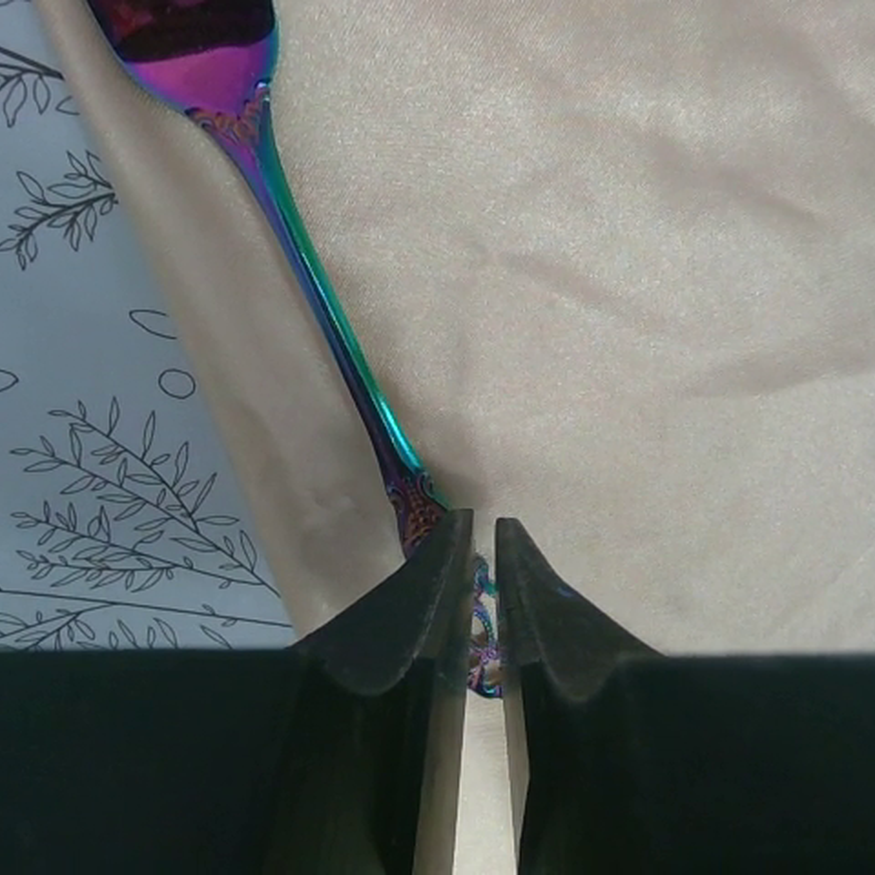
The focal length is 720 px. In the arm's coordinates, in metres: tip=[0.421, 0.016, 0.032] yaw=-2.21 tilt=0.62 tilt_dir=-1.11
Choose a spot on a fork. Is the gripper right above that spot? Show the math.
Fork: pixel (201, 55)
Where the gripper would land: (468, 510)
Offset right in the picture ≈ -0.046 m
Offset up in the picture ≈ 0.087 m
Picture right, in the arm's axes = (cos(yaw), sin(yaw)) = (cos(-2.21), sin(-2.21)) = (-0.597, -0.803)
Picture up, in the arm's axes = (-sin(yaw), cos(yaw)) = (0.803, -0.597)
Move = offset right × picture right + offset up × picture up = -0.046 × (-0.597, -0.803) + 0.087 × (0.803, -0.597) = (0.097, -0.015) m
Goal = tip + move = (0.421, 0.016) + (0.097, -0.015) = (0.518, 0.001) m
Length of the move = √(0.097² + (-0.015)²) = 0.098 m
Lined up (within 0.02 m)? 0.098 ≥ 0.02, so no
